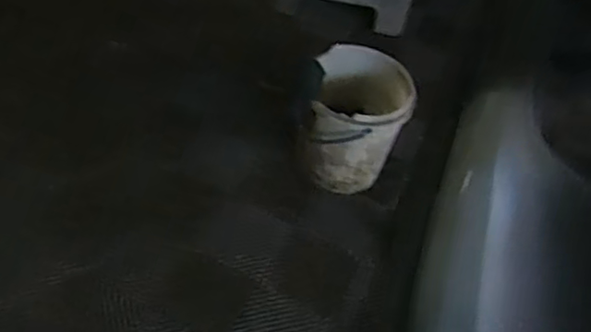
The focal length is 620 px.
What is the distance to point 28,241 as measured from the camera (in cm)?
167.5

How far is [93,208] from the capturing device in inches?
71.68

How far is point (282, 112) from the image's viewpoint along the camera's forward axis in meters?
1.864

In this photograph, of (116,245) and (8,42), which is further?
(8,42)

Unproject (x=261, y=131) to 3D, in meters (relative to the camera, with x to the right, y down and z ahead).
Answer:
(-0.104, -0.107, 1.919)

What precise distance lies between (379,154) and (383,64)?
24.0 centimetres

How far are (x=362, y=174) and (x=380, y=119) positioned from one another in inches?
8.40

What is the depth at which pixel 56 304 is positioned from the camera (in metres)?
1.526

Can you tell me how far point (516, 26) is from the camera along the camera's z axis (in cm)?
197.8

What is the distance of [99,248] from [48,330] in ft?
0.939

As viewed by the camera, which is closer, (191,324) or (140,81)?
(191,324)

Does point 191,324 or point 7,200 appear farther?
point 7,200

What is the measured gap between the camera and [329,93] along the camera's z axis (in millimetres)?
1720

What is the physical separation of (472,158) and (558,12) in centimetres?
155.5

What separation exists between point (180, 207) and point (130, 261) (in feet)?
0.845

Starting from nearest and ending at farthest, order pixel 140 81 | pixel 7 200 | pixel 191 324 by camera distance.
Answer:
pixel 191 324, pixel 7 200, pixel 140 81

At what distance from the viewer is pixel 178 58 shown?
2.081 meters

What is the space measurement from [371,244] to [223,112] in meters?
0.637

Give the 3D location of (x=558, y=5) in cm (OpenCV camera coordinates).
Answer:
(79.4, -48.4, 188.1)

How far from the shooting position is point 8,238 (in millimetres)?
1677

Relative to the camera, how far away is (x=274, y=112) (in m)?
1.879

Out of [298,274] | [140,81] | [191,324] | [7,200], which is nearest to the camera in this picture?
[191,324]

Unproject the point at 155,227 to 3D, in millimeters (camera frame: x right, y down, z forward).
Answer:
(-412, 181, 1835)
